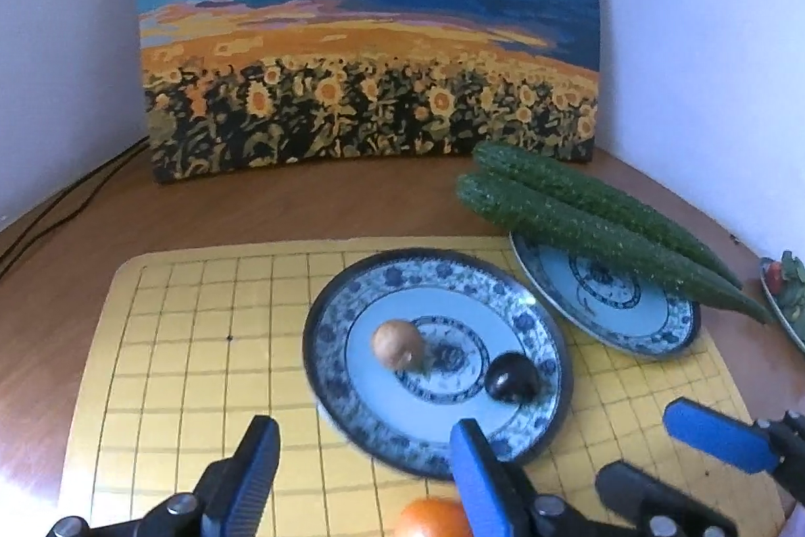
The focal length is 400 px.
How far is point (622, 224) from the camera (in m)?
0.261
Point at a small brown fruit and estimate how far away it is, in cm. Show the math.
Position in the image: (396, 343)
Edges: (371, 346), (427, 346)
Span in pixels = 427 - 371 = 56 px
Physical span ≈ 2.8 cm
Depth = focal length × physical span / span in pixels = 400 × 2.8 / 56 = 20.0 cm
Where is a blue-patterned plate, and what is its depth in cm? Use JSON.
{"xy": [538, 328], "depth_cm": 22.8}
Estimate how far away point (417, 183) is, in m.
0.343
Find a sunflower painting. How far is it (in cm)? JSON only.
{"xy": [365, 29], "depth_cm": 29.2}
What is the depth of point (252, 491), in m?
0.090
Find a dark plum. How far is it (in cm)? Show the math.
Position in the image: (512, 377)
Edges: (504, 402), (526, 356)
Span in pixels = √((526 - 504)² + (402 - 356)²) = 51 px
Physical span ≈ 2.5 cm
Depth = focal length × physical span / span in pixels = 400 × 2.5 / 51 = 19.6 cm
